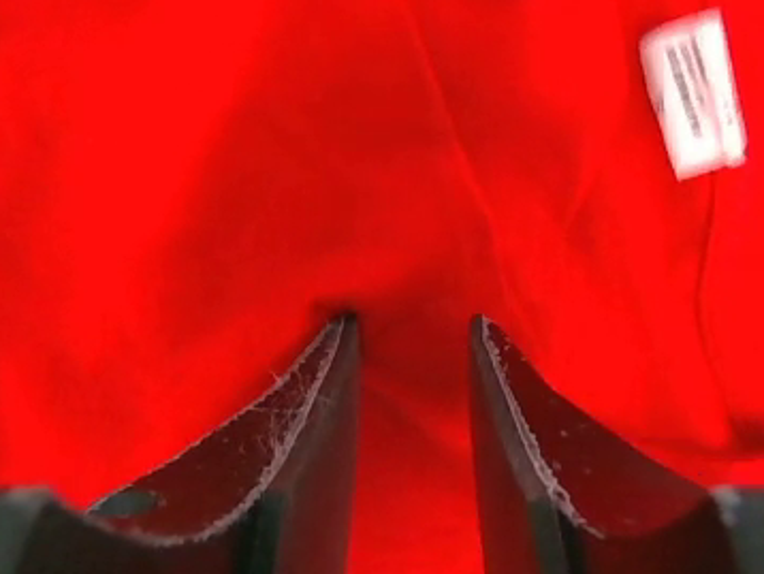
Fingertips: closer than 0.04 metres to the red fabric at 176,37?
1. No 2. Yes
1.

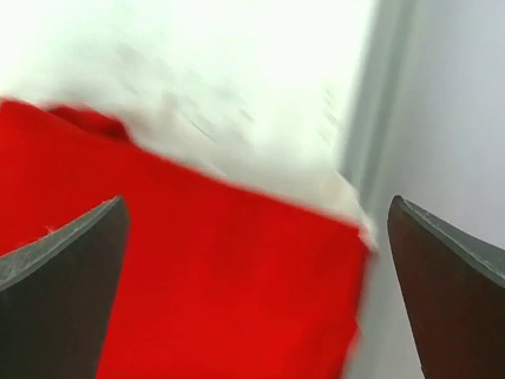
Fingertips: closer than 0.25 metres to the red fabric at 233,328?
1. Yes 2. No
1.

